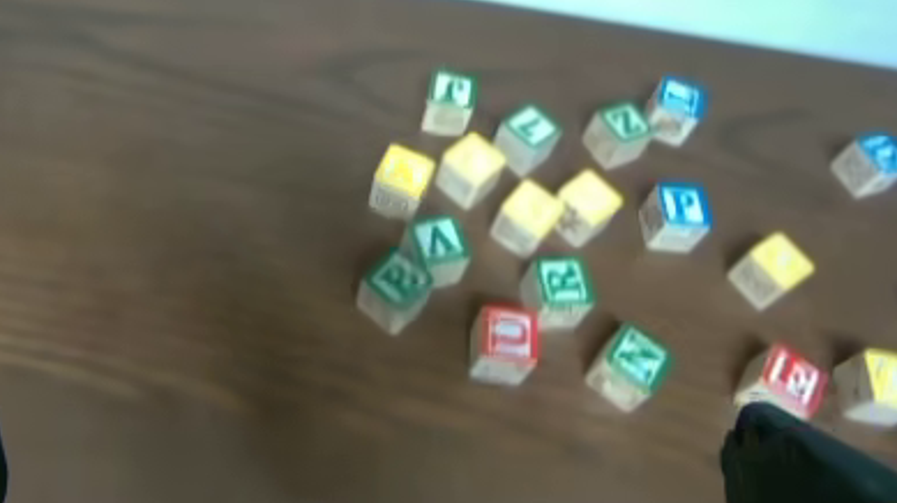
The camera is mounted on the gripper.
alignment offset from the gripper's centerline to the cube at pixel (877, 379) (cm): 28.6 right and 20.4 down
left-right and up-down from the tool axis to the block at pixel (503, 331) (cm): 7.8 right and 17.4 down
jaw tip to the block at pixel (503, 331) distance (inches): 12.5
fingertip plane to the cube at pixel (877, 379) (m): 0.250
